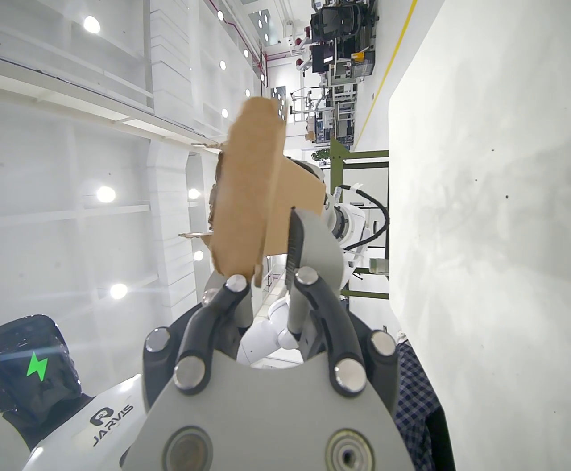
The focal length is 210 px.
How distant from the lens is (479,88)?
208 millimetres

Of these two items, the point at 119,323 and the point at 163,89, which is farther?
the point at 163,89

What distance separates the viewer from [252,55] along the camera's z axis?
6283 mm

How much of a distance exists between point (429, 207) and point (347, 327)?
36.3 cm

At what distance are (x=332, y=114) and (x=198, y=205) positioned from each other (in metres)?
3.808

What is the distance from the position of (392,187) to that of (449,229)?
0.919ft

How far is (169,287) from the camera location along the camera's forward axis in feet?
14.215

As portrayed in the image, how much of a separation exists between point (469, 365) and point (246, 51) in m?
8.200

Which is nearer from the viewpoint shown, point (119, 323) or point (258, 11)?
point (119, 323)

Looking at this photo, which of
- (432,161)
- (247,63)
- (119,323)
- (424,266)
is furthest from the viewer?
(247,63)

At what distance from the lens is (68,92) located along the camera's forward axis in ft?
8.395

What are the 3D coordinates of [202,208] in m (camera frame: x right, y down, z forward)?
(-1.900, -0.429, 5.143)

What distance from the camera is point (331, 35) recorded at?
9.328 ft

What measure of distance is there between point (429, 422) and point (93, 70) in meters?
5.266

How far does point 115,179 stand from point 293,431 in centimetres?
511.6

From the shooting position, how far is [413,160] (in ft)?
1.323

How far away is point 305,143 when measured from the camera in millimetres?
5312

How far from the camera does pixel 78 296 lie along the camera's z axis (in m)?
3.299

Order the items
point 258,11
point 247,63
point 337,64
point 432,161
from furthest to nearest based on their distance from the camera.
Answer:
point 247,63 > point 258,11 > point 337,64 > point 432,161

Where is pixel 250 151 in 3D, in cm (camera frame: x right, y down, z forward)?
(-1.4, -3.5, 9.8)

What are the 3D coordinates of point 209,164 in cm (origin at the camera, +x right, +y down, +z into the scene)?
(-179.9, -156.8, 537.3)

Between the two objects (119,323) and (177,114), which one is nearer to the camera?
(119,323)

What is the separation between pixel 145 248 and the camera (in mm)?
4336
